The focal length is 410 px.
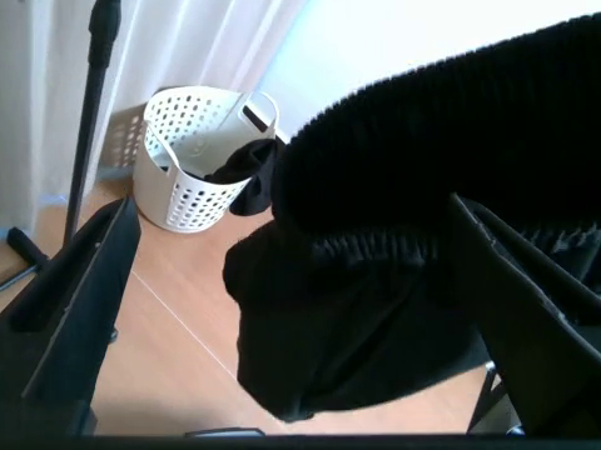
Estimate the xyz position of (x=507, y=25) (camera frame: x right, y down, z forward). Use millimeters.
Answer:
(569, -554, 1189)

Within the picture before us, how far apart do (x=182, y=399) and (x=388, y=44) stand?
123.9 centimetres

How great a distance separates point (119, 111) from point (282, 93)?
0.728 metres

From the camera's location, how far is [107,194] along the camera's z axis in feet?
4.141

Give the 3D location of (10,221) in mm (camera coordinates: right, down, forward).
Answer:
(-787, -9, 1038)

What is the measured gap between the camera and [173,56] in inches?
41.18

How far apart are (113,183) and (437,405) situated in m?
1.356

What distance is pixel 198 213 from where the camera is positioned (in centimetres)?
119.9

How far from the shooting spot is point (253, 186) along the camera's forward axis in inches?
47.13

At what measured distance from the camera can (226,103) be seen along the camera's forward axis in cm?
131.0

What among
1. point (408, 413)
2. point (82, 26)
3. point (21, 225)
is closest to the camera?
point (82, 26)

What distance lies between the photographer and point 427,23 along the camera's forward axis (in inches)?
50.15

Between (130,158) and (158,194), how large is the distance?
0.239 meters

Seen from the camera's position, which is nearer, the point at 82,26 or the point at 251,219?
the point at 82,26

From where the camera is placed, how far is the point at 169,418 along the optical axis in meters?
1.007

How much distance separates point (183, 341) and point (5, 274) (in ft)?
1.681

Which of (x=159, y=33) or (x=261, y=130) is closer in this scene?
(x=159, y=33)

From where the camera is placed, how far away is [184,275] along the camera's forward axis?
125.6 centimetres

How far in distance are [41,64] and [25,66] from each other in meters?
0.086

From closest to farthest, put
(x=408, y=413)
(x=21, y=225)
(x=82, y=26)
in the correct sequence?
(x=82, y=26) → (x=21, y=225) → (x=408, y=413)

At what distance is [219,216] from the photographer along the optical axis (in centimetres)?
130.7

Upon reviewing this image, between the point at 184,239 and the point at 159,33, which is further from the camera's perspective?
the point at 184,239

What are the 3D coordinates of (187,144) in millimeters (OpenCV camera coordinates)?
(-394, -279, 1388)
